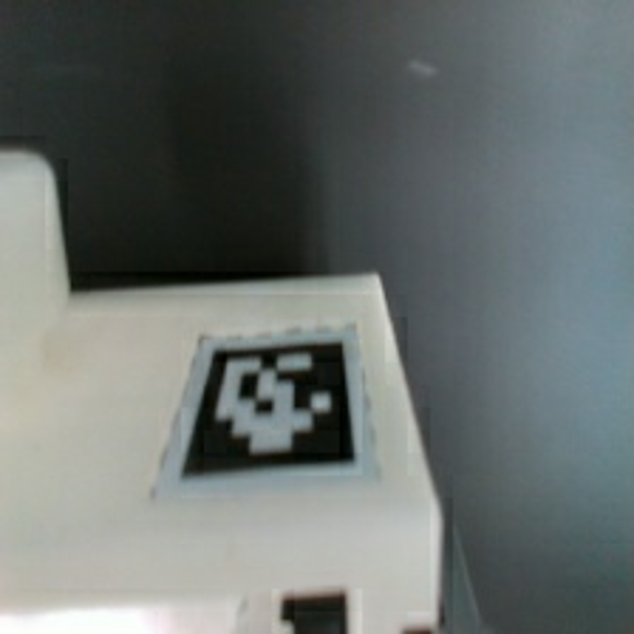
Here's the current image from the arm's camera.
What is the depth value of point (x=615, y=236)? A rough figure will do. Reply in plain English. From where the picture was taken, point (x=615, y=236) is about 0.10 m away.
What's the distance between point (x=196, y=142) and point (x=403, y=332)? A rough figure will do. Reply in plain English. A straight line from point (x=196, y=142) to point (x=403, y=332) would be 0.05 m long.
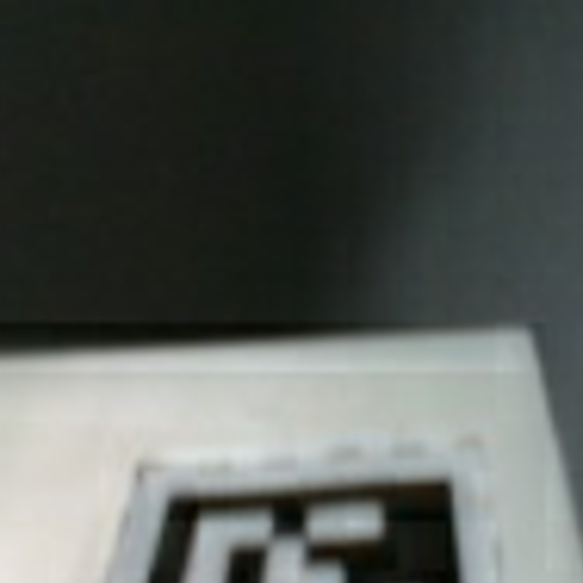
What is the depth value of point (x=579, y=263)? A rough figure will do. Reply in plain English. From where the picture was taken, point (x=579, y=263) is about 0.12 m away.
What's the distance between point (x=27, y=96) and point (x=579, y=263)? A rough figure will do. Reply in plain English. A straight line from point (x=27, y=96) to point (x=579, y=263) would be 0.06 m long.
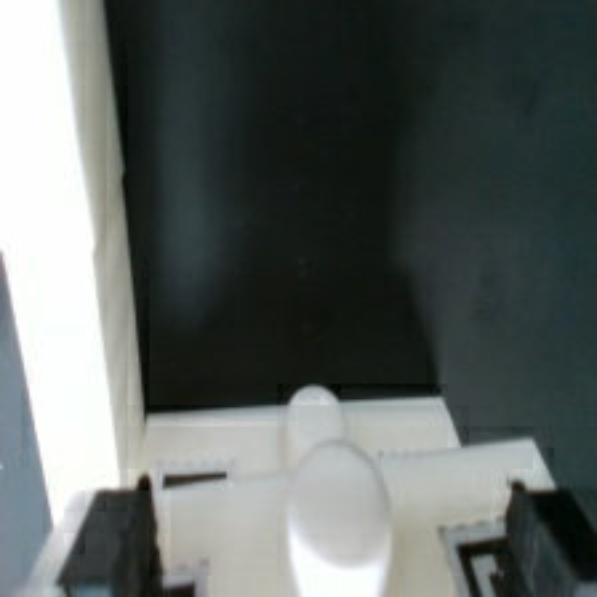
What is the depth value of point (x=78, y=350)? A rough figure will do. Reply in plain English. From where the picture was taken, point (x=78, y=350) is about 0.11 m away.
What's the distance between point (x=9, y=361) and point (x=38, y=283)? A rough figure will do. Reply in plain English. A straight line from point (x=9, y=361) to point (x=38, y=283) would be 0.05 m long.
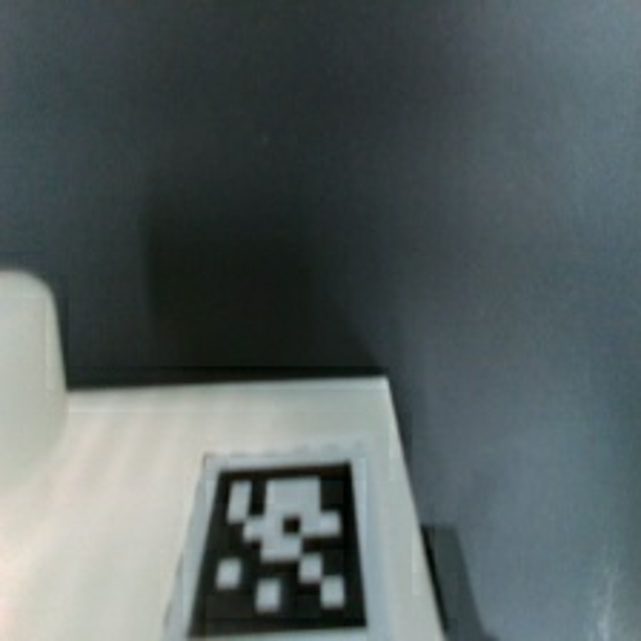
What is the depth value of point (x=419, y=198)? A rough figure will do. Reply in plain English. From where the picture was taken, point (x=419, y=198) is about 0.08 m away.
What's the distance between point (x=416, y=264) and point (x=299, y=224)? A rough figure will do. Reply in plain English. A straight line from point (x=416, y=264) to point (x=299, y=224) would be 0.02 m long.
